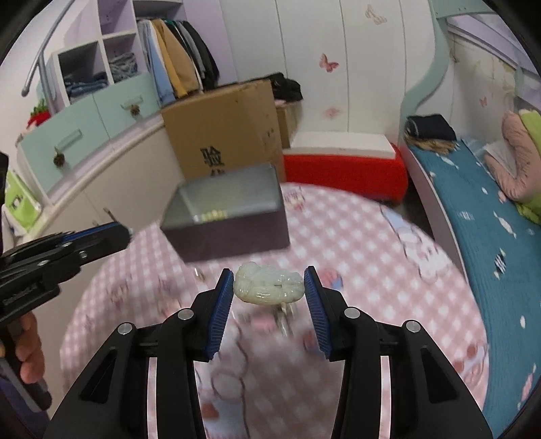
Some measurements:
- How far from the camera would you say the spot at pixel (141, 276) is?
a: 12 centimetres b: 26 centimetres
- b
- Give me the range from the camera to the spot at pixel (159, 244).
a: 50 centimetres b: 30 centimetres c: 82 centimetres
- b
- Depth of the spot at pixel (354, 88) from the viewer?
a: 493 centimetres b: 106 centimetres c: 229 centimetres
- b
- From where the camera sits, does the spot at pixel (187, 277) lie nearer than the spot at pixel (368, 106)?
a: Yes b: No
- a
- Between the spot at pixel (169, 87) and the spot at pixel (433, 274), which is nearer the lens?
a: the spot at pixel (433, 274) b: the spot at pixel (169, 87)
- a
